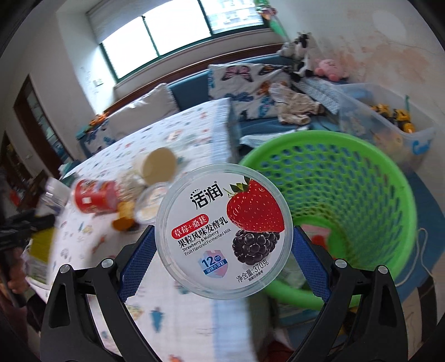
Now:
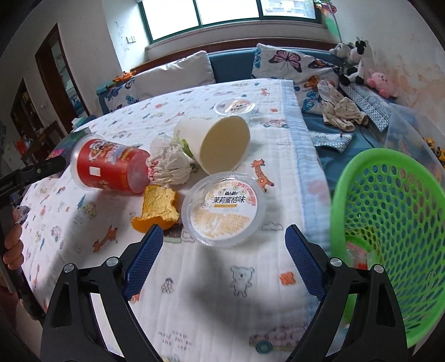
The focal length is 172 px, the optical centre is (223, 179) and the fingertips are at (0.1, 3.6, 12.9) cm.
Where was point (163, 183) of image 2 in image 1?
[128, 199]
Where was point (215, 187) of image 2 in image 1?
[151, 193]
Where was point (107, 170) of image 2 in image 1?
[94, 198]
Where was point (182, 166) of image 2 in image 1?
[136, 186]
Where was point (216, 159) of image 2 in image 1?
[154, 178]
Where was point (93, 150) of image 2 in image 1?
[83, 187]
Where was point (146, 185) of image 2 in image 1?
[118, 203]
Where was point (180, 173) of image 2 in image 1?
[136, 190]
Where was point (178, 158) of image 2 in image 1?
[132, 181]
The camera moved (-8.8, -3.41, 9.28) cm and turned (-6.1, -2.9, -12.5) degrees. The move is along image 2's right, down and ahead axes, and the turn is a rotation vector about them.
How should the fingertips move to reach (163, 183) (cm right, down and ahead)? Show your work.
Same point in image 1: (128, 199)
Lens distortion: too large to triangulate
Depth by eye ~ 18.4 cm
Right of the camera ~ -6.8 cm
Down from the camera ~ 0.5 cm
Offset = (right, down, depth) - fingertips = (-6.8, 0.5, 18.4) - (0.1, 3.6, 12.9) = (-6.9, -3.1, 5.5) cm
If I closed now, would that point be between the fingertips? no
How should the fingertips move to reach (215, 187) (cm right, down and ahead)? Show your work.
Same point in image 1: (151, 193)
Lens distortion: too large to triangulate
Depth by eye ~ 15.2 cm
Right of the camera = (x - centre x) * depth / focal length = (215 - 223) * 15.2 / 172 = -0.7 cm
Down from the camera = (y - centre y) * depth / focal length = (187 - 179) * 15.2 / 172 = 0.7 cm
Offset = (right, down, depth) - fingertips = (-0.7, 0.7, 15.2) - (0.1, 3.6, 12.9) = (-0.8, -2.9, 2.3) cm
If I closed now, would that point be between the fingertips? no
